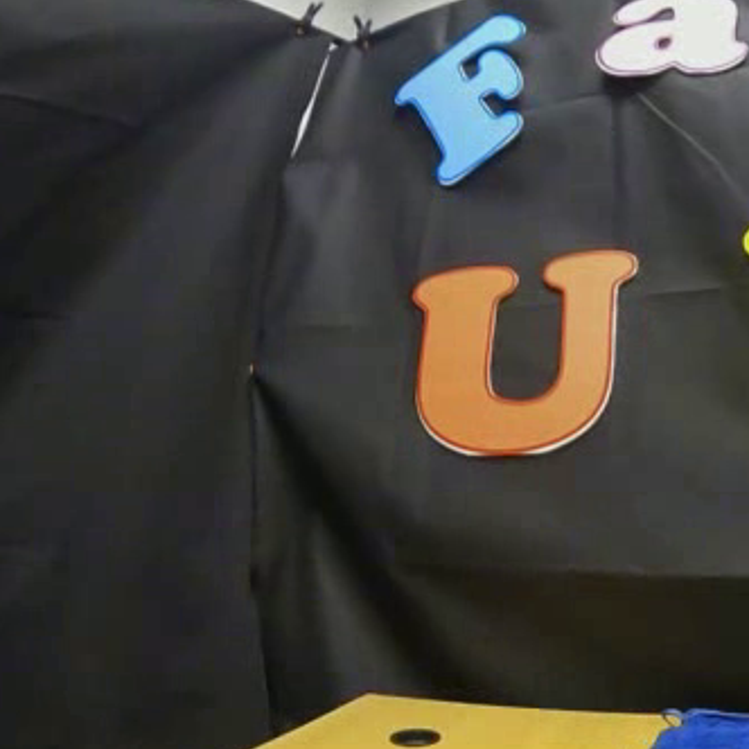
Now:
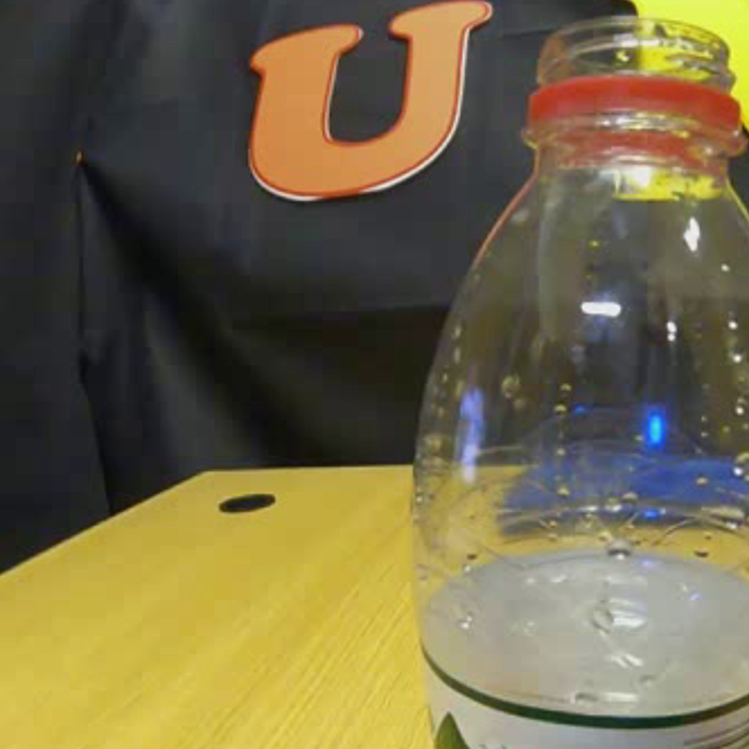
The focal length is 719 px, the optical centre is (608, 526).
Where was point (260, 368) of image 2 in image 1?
[424, 608]
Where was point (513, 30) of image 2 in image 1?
[658, 289]
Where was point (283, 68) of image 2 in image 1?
[445, 308]
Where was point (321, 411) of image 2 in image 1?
[481, 658]
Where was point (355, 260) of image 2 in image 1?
[518, 516]
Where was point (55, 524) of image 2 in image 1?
[214, 714]
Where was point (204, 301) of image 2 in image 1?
[373, 534]
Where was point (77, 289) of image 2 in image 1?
[248, 501]
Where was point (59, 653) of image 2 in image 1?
out of view
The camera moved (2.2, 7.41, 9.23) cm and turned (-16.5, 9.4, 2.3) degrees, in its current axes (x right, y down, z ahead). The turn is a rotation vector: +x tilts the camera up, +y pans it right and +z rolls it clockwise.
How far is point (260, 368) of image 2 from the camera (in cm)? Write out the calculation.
Same point in image 1: (424, 608)
Lens distortion: too large to triangulate
Depth ≈ 69.4 cm
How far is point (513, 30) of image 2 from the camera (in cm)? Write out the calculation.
Same point in image 1: (658, 289)
Lens distortion: too large to triangulate
Depth ≈ 57.2 cm
